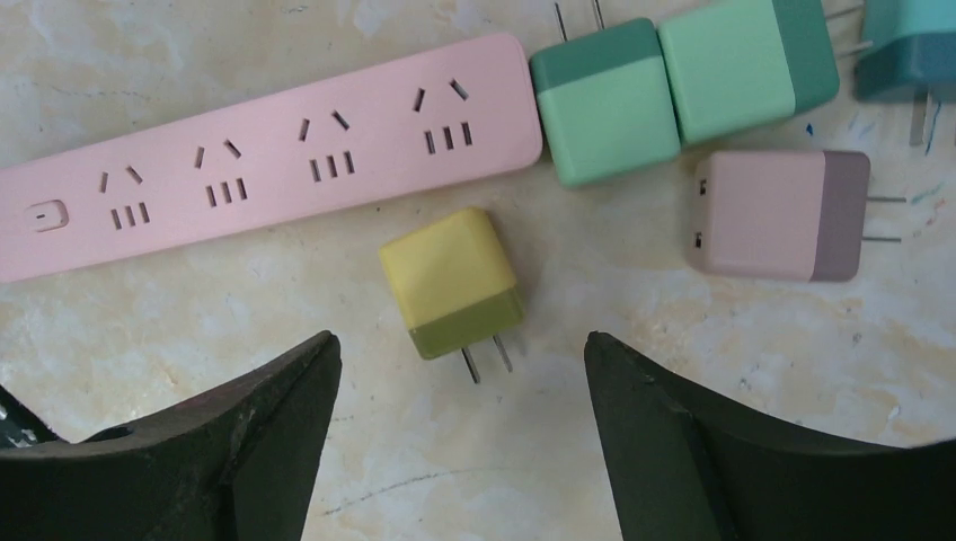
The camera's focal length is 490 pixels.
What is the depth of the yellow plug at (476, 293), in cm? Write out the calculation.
True size ≈ 4.1 cm
Edges: (405, 322), (515, 278)
Size in pixels = √((515 - 405)² + (322 - 278)²) = 118 px
Depth = focal length · true size / size in pixels = 490 · 4.1 / 118 = 17.0 cm
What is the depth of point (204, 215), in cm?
17.9
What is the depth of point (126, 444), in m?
0.066
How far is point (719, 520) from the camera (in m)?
0.071
